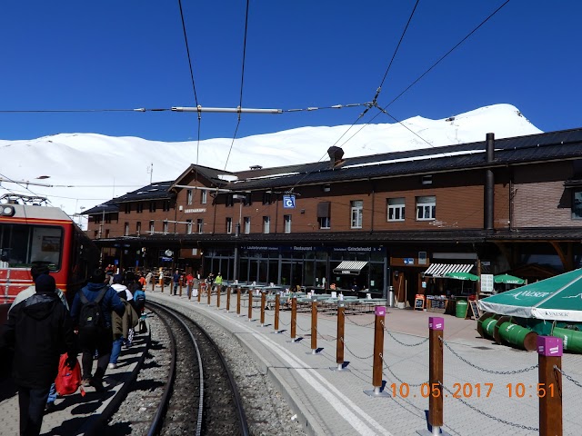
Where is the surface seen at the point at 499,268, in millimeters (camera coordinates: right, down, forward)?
(10312, 2494, 23250)

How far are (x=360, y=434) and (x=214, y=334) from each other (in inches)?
433

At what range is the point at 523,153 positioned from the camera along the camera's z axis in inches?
929

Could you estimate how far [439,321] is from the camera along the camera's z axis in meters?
6.14

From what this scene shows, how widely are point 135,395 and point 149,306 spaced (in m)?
17.2

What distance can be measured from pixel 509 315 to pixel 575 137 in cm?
1454

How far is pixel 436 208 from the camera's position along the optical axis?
2594 cm

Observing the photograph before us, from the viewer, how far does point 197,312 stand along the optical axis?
23000 mm

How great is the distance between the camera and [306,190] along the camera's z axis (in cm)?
3325

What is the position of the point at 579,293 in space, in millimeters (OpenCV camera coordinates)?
(7713, 2029, 12570)

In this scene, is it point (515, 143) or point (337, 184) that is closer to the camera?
point (515, 143)

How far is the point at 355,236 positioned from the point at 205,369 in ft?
61.5

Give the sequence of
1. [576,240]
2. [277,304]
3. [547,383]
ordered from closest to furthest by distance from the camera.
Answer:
[547,383] < [277,304] < [576,240]

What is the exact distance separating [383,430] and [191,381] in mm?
4729

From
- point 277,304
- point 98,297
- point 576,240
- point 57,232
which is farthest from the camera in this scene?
point 576,240

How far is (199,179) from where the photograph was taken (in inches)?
1672

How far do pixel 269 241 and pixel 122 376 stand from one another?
24.2 metres

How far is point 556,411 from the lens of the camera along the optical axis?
14.0 feet

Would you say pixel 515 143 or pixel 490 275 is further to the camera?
pixel 515 143

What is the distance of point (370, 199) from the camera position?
95.8ft

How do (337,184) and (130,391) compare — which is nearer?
(130,391)

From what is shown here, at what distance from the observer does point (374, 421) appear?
6355mm

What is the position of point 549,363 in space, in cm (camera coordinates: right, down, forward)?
(239, 135, 436)
